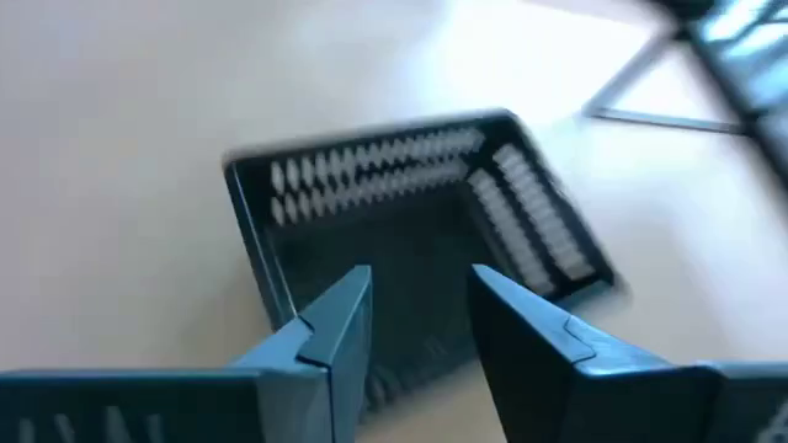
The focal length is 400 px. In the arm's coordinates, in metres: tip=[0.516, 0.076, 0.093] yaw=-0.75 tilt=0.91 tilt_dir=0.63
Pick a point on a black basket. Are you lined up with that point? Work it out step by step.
Black basket: pixel (422, 198)
Going straight down, the gripper lands at: (368, 359)
Offset right in the image ~ 0.027 m
Offset up in the image ~ 0.090 m
Image right, in the arm's axes = (cos(yaw), sin(yaw)) = (cos(-0.75), sin(-0.75)) = (0.732, -0.682)
Image up, in the arm's axes = (-sin(yaw), cos(yaw)) = (0.682, 0.732)
Move = offset right * image right + offset up * image up = 0.027 * (0.732, -0.682) + 0.090 * (0.682, 0.732) = (0.081, 0.047) m
Target = tip + move = (0.516, 0.076) + (0.081, 0.047) = (0.597, 0.123) m
Distance to move = sqrt(0.081**2 + 0.047**2) = 0.094 m
Lined up (within 0.02 m)? 0.094 >= 0.02, so no
